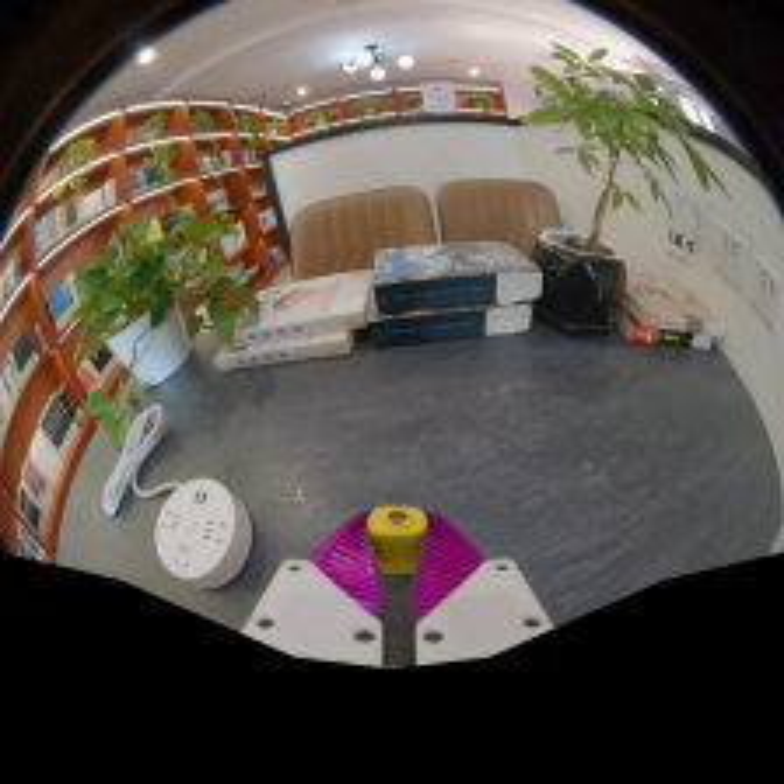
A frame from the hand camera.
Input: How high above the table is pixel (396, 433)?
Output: 0.000 metres
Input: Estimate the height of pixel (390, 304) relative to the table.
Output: 0.059 metres
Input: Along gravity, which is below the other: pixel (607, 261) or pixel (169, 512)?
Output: pixel (169, 512)
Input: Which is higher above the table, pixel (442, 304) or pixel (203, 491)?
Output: pixel (442, 304)
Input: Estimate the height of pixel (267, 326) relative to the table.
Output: 0.049 metres
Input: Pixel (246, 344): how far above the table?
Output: 0.032 metres
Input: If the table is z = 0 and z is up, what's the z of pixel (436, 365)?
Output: 0.000 metres
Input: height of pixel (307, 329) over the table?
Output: 0.037 metres
